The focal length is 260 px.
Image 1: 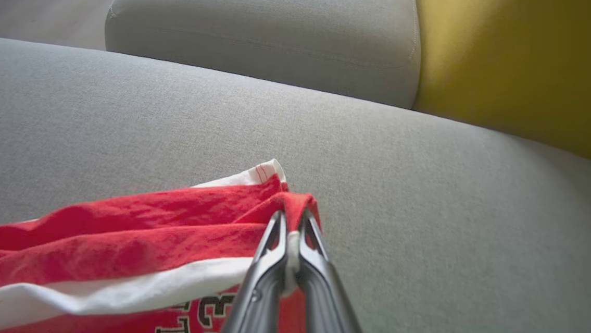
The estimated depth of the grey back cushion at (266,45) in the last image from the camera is 16.7 inches.
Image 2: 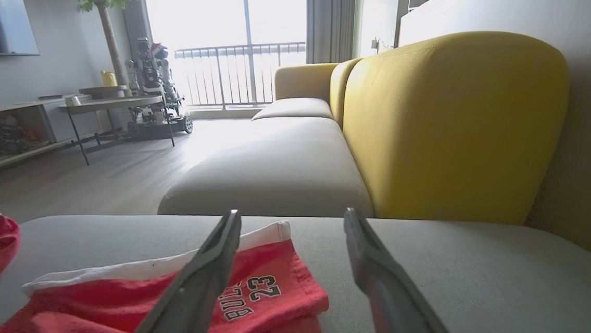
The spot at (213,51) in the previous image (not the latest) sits 16.9 inches from the camera.
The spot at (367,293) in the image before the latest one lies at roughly 7.7 inches from the camera.
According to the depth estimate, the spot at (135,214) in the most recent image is 49.0 inches from the camera.
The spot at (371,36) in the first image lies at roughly 17.8 inches from the camera.
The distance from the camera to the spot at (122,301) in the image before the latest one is 5.0 inches.
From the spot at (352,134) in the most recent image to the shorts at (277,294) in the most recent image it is 32.9 inches.
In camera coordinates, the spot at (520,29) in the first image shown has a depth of 11.0 inches.
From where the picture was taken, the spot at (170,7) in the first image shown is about 17.0 inches away.
